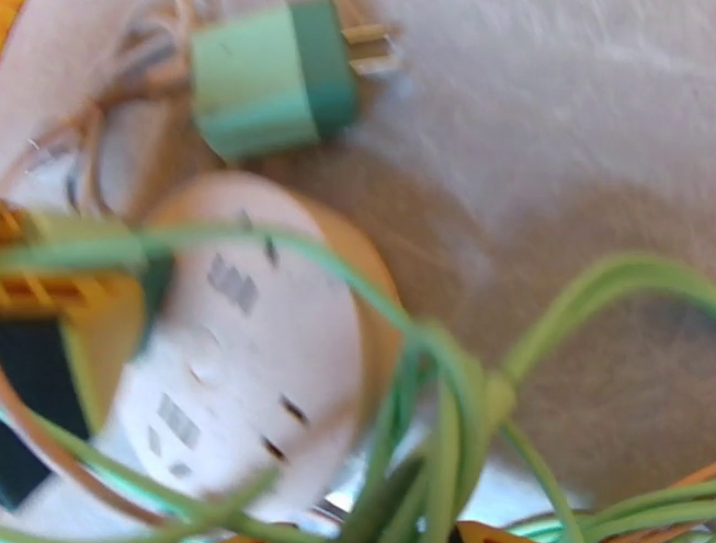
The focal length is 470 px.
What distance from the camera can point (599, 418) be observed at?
10.5 cm

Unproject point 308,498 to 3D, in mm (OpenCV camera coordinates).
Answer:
(-13, 57, 107)

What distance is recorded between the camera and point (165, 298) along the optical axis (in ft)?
0.425

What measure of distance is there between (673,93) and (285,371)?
0.131 meters

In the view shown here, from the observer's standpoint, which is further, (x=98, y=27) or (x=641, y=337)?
(x=98, y=27)

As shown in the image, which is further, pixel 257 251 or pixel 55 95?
pixel 55 95

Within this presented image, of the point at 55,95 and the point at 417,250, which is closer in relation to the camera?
the point at 417,250

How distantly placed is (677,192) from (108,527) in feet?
0.971

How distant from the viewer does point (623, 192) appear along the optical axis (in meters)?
0.105

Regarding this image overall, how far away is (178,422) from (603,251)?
0.131 metres

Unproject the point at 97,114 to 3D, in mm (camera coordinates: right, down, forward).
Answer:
(-145, -89, 213)

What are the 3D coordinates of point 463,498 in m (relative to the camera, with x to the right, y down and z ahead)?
(0.019, 0.041, 0.074)

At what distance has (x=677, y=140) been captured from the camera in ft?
0.321

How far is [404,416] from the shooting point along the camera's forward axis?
0.104m

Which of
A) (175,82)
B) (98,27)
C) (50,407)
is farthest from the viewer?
(98,27)

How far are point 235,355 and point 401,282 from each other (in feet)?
0.165

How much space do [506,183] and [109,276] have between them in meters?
0.109

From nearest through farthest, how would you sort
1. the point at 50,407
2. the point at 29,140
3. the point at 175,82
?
1. the point at 50,407
2. the point at 175,82
3. the point at 29,140

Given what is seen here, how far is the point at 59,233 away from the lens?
10.0cm

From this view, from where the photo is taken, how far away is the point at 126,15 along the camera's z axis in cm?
21.4

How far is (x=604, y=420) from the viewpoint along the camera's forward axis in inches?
4.09

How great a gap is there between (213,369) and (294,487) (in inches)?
1.53

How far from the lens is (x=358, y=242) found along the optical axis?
0.402 ft
